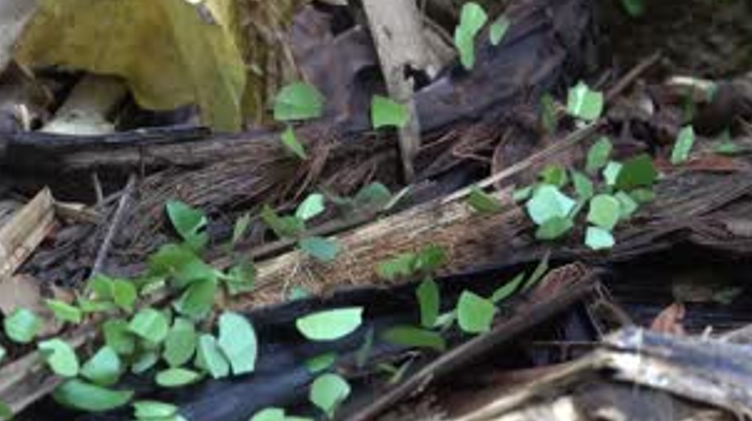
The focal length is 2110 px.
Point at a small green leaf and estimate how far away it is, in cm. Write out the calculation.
Position in the image: (90, 397)
Opposite edges: (53, 392), (128, 399)
Size in pixels = sqrt((128 - 53)^2 + (399 - 392)^2) = 75 px
Physical size: about 1.6 cm
Distance from the camera = focal length * physical size / size in pixels = 2110 * 1.6 / 75 = 45.0 cm
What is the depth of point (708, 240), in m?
0.498
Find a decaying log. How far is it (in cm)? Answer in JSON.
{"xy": [633, 237], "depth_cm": 50.3}
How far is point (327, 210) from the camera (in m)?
0.526
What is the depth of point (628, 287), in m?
0.501
